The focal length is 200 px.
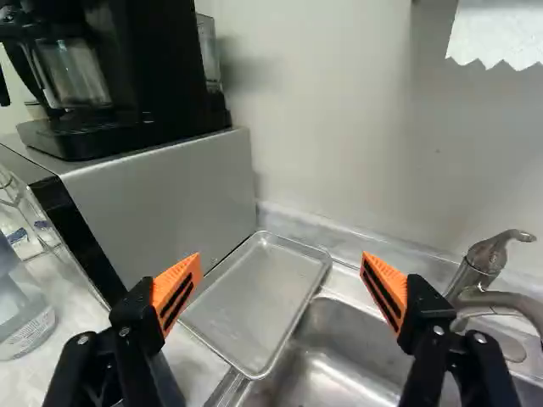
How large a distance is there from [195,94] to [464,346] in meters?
0.454

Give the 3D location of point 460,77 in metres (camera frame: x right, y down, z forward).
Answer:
(0.286, -0.211, 0.311)

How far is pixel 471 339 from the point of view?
0.101m

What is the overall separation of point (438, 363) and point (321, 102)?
0.453 metres

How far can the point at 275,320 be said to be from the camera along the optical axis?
0.402 meters

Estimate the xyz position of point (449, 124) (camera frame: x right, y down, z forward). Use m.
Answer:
(0.293, -0.150, 0.343)

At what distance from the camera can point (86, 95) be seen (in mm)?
351

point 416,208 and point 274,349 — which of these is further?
point 416,208

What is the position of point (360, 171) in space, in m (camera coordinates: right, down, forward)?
(0.182, -0.089, 0.455)

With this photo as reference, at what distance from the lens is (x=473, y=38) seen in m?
0.165

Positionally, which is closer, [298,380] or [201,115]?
[201,115]

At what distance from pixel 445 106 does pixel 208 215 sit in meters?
0.477

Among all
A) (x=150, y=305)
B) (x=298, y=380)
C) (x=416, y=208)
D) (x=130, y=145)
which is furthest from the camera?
(x=298, y=380)

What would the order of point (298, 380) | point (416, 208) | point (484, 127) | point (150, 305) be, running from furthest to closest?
1. point (298, 380)
2. point (416, 208)
3. point (484, 127)
4. point (150, 305)

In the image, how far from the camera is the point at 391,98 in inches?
14.46

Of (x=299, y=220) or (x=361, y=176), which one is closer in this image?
(x=361, y=176)

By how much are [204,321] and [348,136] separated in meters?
0.484

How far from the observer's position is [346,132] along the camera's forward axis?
1.415 feet

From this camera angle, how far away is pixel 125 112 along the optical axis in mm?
314

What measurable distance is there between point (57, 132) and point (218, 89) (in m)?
0.282

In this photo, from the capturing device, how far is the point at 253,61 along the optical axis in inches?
18.00

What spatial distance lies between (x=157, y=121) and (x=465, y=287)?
22.46 inches

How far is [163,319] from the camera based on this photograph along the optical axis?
123 mm
